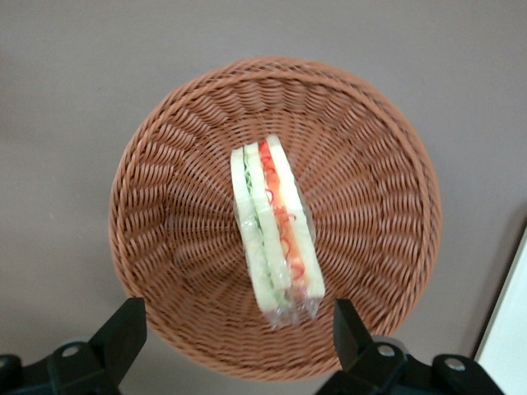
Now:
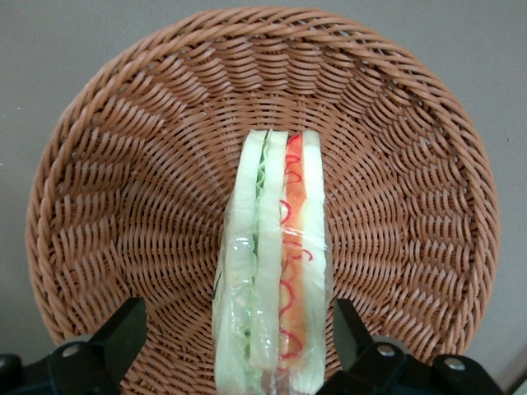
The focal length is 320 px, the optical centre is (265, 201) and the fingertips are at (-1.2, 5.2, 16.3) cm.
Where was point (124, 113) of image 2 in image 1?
[147, 172]
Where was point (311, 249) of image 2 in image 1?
[294, 213]
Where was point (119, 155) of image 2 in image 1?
[154, 201]
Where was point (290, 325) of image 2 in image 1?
[292, 261]
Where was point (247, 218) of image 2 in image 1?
[247, 208]
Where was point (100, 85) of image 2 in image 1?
[127, 161]
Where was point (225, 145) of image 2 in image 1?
[219, 166]
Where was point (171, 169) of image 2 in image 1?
[190, 196]
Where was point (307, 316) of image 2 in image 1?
[302, 252]
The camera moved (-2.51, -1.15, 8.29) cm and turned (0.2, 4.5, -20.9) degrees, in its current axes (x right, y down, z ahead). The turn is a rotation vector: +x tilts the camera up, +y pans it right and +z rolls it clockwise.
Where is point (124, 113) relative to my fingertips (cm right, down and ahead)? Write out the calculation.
In image 1: (147, 172)
Lens distortion: small
Corrected for the turn = (147, 172) rotated by (-0.2, -4.5, 20.9) degrees = (137, 126)
Shift in x = 137 − 124 = 13 px
Pixels from centre = 137 − 265 = -128 px
Depth = (focal length × move right − pixels from centre × move ahead) ÷ shift = (320 × (-2.51) − (-128) × 8.29) ÷ 13 = (-803.2 − (-1061.12)) ÷ 13 = 257.92 ÷ 13 = 19.8 cm
Right of the camera = (x − centre x) × depth ÷ focal length = (124 − 265) × 19.8 ÷ 320 = -8.7 cm
Down from the camera = (y − centre y) × depth ÷ focal length = (113 − 201) × 19.8 ÷ 320 = -5.4 cm
From the fingertips = (right, down, depth) − fingertips = (-8.7, -5.4, 19.8) − (-1.2, 5.2, 16.3) = (-7.5, -10.6, 3.5) cm
Between the fingers? no
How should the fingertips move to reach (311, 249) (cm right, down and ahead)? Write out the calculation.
In image 1: (294, 213)
Lens distortion: small
Corrected for the turn = (294, 213) rotated by (-0.2, -4.5, 20.9) degrees = (263, 219)
Shift in x = 263 − 311 = -48 px
Pixels from centre = 263 − 265 = -2 px
Depth = (focal length × move right − pixels from centre × move ahead) ÷ shift = (320 × (-2.51) − (-2) × 8.29) ÷ (-48) = (-803.2 − (-16.58)) ÷ (-48) = -786.62 ÷ (-48) = 16.4 cm
Right of the camera = (x − centre x) × depth ÷ focal length = (311 − 265) × 16.4 ÷ 320 = 2.4 cm
Down from the camera = (y − centre y) × depth ÷ focal length = (249 − 201) × 16.4 ÷ 320 = 2.5 cm
From the fingertips = (right, down, depth) − fingertips = (2.4, 2.5, 16.4) − (-1.2, 5.2, 16.3) = (3.6, -2.7, 0.1) cm
Between the fingers? no
